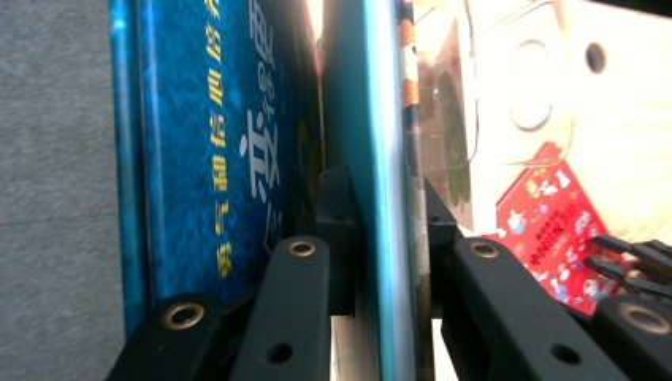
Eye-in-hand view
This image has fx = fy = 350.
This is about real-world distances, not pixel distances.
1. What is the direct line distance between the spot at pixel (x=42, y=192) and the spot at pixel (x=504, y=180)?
The spot at pixel (x=504, y=180) lies at a distance from the spot at pixel (x=42, y=192) of about 95.0 cm.
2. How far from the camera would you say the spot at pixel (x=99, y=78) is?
The spot at pixel (x=99, y=78) appears at a camera distance of 82.9 cm.
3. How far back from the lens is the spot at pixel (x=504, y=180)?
The distance between the lens and the spot at pixel (x=504, y=180) is 44.3 cm.
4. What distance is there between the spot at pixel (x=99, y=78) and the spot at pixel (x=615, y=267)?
The distance from the spot at pixel (x=99, y=78) to the spot at pixel (x=615, y=267) is 108.0 cm.
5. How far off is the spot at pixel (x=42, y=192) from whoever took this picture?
The distance between the camera and the spot at pixel (x=42, y=192) comes out to 77.8 cm.
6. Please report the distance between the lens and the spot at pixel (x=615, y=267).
The estimated depth of the spot at pixel (x=615, y=267) from the camera is 44.1 cm.
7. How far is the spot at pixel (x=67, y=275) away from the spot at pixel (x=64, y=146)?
The Euclidean distance from the spot at pixel (x=67, y=275) to the spot at pixel (x=64, y=146) measures 29.9 cm.
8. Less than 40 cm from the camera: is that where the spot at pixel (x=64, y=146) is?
No
